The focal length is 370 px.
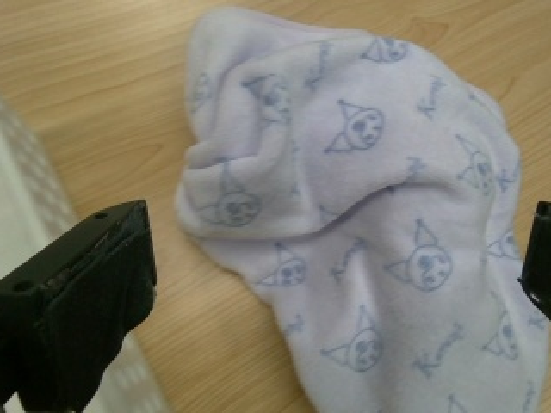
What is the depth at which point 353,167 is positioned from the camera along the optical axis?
0.168 meters

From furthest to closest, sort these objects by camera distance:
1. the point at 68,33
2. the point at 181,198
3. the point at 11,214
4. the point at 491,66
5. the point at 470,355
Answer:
1. the point at 491,66
2. the point at 68,33
3. the point at 11,214
4. the point at 181,198
5. the point at 470,355

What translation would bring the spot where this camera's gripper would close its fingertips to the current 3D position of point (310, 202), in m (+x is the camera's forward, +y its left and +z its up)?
(0.069, 0.000, 0.009)

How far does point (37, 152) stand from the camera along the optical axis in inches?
7.83

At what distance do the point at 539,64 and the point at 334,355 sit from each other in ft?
0.922

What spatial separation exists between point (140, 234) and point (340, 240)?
119 millimetres

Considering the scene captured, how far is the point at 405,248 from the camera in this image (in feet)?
0.520

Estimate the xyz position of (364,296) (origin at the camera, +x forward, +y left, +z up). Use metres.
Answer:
(0.172, -0.042, -0.042)

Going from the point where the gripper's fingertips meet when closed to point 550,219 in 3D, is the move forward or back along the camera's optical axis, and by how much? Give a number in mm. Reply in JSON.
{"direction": "back", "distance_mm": 36}

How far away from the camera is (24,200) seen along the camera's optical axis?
0.436ft

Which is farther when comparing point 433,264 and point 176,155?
point 176,155

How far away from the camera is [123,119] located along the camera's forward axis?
0.236 meters

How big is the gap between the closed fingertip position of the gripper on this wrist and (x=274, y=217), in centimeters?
6.4

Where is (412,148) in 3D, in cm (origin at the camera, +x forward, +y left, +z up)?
(15.9, -6.0, 2.5)

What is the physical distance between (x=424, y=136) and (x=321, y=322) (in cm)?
9.9

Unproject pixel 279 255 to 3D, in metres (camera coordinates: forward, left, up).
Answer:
(0.200, -0.003, -0.026)

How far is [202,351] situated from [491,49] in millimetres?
302

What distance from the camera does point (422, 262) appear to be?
0.156 meters

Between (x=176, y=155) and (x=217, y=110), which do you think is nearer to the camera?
(x=217, y=110)

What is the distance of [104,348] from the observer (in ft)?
0.234

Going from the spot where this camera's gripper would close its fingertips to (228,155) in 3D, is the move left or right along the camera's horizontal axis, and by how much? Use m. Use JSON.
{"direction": "left", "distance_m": 0.037}

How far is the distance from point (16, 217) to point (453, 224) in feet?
0.738

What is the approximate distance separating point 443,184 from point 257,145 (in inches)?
3.22

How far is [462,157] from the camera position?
0.528ft

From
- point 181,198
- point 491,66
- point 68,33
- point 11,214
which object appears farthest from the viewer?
point 491,66

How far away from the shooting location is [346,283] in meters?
0.177

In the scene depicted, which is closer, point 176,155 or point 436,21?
point 176,155
